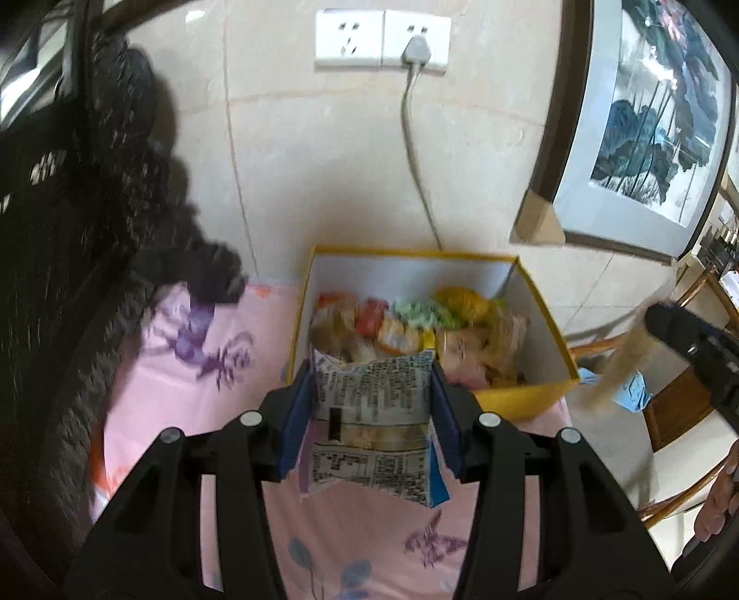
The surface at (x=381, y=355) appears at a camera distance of 0.377 m.
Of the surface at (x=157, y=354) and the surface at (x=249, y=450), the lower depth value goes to the surface at (x=249, y=450).
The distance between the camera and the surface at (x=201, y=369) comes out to 0.361 m.
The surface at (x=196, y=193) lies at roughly 0.392 m from the camera.
